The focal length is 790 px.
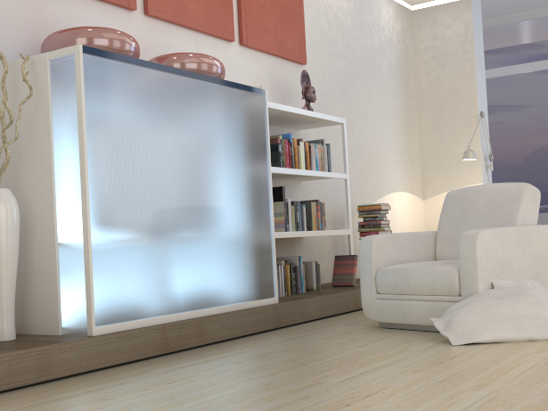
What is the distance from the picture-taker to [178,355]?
4104 mm

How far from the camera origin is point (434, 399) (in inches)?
106

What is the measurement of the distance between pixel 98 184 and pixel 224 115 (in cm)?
118

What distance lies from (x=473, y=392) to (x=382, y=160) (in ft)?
18.7

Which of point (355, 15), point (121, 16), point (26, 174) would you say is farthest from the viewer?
point (355, 15)

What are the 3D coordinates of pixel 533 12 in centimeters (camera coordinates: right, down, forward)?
(361, -269, 1113)

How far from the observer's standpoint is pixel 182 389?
10.3 ft

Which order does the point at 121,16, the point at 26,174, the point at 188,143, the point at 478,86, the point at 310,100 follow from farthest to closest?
1. the point at 478,86
2. the point at 310,100
3. the point at 121,16
4. the point at 188,143
5. the point at 26,174

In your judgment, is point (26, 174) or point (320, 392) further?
point (26, 174)

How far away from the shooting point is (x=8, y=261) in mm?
3685

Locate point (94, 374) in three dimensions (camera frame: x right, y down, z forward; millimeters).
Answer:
(-831, 777, 3620)

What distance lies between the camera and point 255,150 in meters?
5.02

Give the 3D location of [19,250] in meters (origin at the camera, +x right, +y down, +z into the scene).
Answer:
(-1.30, 0.23, 3.99)

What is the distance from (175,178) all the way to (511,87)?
41.8ft

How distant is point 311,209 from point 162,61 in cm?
194

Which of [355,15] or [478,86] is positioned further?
[478,86]

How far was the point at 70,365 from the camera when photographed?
11.6ft

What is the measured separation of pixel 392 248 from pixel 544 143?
38.9ft

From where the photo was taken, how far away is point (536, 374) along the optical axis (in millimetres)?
3078

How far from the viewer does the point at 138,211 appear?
4.05 meters

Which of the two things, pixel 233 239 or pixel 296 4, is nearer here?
pixel 233 239

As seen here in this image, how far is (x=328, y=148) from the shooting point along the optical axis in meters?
6.46

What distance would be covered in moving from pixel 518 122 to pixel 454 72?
7.22 metres
